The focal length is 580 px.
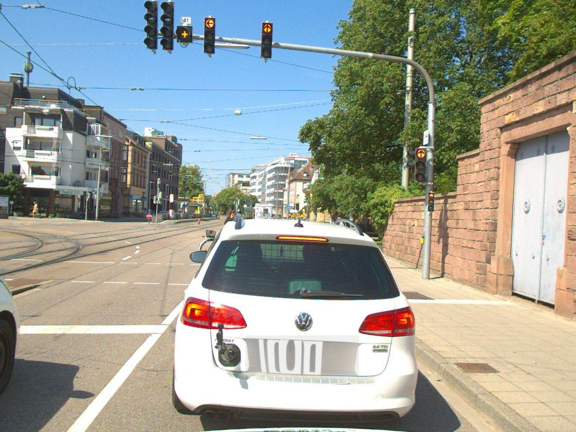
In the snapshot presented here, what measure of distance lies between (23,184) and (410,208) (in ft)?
195

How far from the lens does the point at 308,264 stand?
12.5 ft

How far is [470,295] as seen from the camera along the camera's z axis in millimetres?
11292

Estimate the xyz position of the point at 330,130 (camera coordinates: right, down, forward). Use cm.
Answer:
(189, -364, 2597)

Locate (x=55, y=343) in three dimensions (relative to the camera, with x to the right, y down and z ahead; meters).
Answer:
(-2.62, 1.37, 6.52)

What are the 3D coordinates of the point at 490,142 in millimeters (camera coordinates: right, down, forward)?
(4272, -1492, 12346)

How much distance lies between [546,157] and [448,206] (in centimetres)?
492

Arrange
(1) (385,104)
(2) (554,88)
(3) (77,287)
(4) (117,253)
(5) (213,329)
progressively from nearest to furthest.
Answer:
(5) (213,329)
(2) (554,88)
(3) (77,287)
(4) (117,253)
(1) (385,104)

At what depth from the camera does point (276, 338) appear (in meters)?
3.45

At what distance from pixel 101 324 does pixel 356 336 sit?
5.00 metres

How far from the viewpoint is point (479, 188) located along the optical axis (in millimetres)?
12893

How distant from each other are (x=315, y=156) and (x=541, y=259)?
19.3 metres

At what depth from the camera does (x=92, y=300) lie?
9691mm

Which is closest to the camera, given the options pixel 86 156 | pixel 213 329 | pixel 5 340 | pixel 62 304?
pixel 213 329

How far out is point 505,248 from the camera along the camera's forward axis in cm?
1166

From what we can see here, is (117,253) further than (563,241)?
Yes

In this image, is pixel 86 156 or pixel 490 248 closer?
pixel 490 248

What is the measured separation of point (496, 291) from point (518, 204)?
66.9 inches

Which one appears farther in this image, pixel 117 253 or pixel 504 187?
pixel 117 253

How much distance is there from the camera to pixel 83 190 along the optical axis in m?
70.3

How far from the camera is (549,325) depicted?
799 centimetres

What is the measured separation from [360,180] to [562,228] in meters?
28.7

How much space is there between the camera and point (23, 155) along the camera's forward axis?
221 ft
